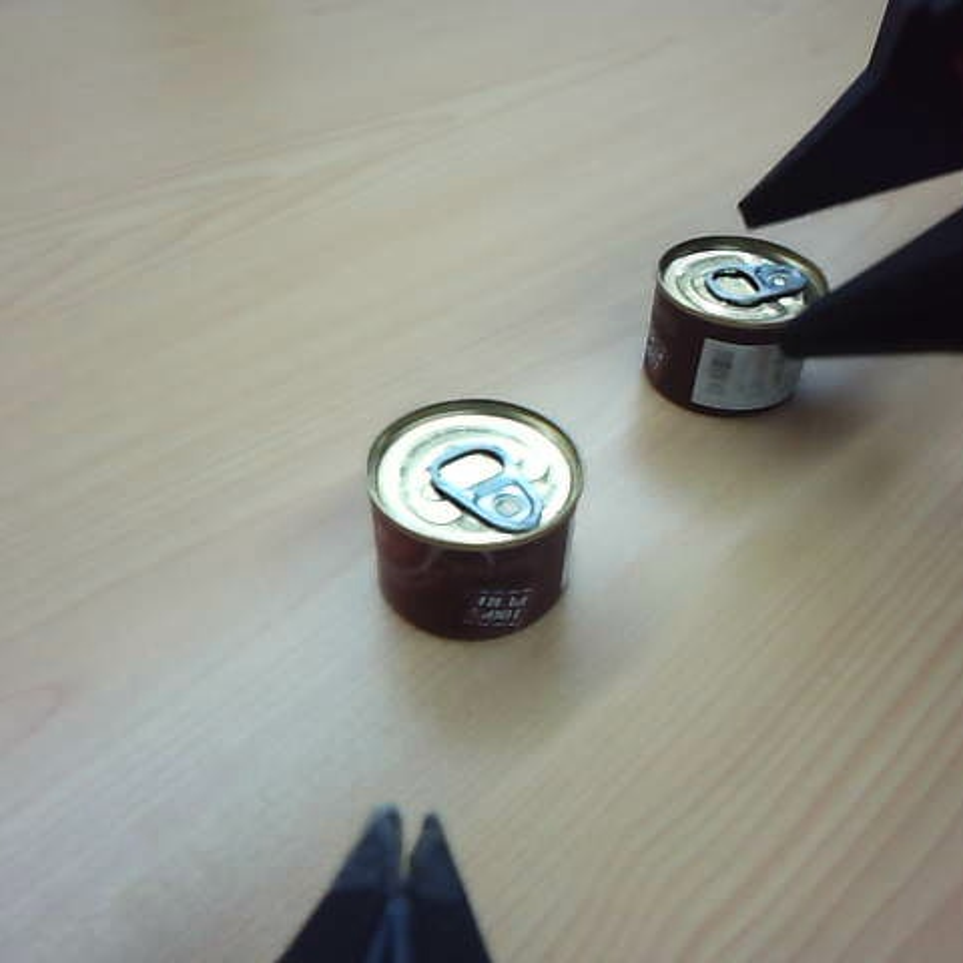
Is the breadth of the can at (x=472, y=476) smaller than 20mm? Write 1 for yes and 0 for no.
0
